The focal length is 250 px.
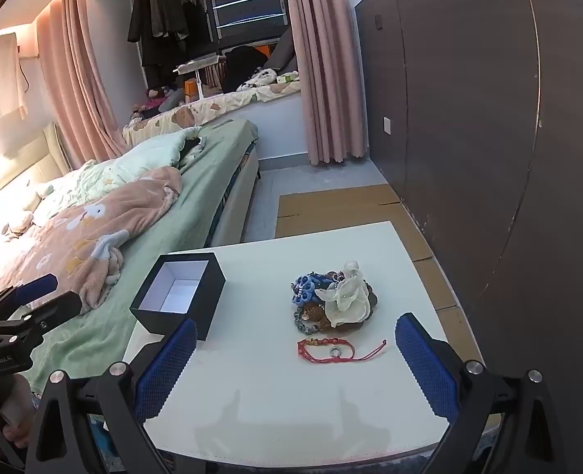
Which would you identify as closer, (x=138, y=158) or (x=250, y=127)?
(x=138, y=158)

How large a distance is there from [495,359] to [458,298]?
0.938ft

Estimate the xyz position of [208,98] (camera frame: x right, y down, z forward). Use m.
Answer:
(-0.618, -1.032, 1.597)

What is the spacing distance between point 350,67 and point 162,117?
4.639 ft

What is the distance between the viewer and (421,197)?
3.271 ft

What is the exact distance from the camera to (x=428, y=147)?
33.16 inches

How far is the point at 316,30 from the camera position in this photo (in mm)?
1162

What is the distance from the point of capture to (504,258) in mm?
480

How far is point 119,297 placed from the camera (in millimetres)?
392

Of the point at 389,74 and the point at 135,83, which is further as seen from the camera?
the point at 135,83

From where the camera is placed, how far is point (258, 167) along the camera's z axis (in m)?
1.696

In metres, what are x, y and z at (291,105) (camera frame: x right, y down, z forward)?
(-0.003, -0.921, 1.601)

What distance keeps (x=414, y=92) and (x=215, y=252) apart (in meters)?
0.980

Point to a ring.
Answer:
[336, 350]

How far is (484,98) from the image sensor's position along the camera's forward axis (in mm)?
435

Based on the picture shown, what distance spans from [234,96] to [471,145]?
154.7 centimetres

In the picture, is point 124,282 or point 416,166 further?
point 416,166

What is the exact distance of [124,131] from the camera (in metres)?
1.642
